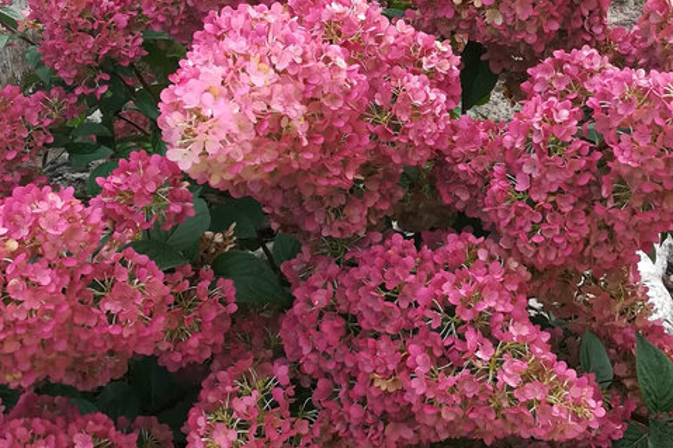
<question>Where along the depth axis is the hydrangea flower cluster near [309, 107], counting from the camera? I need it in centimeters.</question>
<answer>The depth is 89.8 centimeters.</answer>
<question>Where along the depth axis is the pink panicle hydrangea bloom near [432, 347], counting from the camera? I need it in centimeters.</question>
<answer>The depth is 95.1 centimeters.</answer>
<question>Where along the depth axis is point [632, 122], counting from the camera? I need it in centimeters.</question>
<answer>The depth is 93.5 centimeters.</answer>
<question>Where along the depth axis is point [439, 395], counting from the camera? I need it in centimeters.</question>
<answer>The depth is 92.9 centimeters.</answer>
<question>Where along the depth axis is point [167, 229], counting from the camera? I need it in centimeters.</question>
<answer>The depth is 100.7 centimeters.</answer>
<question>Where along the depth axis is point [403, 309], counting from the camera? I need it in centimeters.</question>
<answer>The depth is 96.5 centimeters.</answer>
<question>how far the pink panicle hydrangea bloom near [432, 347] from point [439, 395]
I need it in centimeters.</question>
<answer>It comes to 3.8 centimeters.</answer>
